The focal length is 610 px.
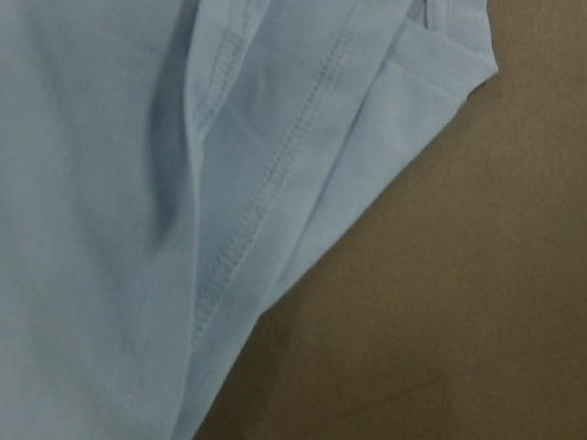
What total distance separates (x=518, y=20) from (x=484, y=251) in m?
0.096

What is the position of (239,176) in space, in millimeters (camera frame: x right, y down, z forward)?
(-18, -14, 201)

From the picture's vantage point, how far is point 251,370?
18.9cm

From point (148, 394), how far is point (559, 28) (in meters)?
0.202

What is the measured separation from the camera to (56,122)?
196mm

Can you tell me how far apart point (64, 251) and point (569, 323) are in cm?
16.6

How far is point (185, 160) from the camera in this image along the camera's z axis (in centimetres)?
19.9

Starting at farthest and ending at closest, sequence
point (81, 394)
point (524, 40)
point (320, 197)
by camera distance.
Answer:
point (524, 40) → point (320, 197) → point (81, 394)

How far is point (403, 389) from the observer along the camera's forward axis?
0.194 metres

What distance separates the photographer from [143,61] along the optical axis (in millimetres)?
205

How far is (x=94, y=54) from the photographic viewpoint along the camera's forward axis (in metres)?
0.203

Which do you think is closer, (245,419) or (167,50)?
(245,419)

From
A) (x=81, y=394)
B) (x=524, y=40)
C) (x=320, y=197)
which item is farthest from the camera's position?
(x=524, y=40)

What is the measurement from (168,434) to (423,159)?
12.1 cm

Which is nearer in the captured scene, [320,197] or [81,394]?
[81,394]

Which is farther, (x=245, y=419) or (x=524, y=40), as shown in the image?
(x=524, y=40)

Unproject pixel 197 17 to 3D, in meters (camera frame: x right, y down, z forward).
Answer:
(-0.033, -0.071, 0.212)

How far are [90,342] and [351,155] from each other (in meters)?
0.101

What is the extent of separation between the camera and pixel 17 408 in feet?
0.579

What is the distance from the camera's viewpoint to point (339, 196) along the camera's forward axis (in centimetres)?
20.4

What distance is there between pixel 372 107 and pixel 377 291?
0.064 metres

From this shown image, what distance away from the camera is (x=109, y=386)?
0.181 m

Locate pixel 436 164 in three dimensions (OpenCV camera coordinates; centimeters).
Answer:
(5.1, -2.0, 21.4)
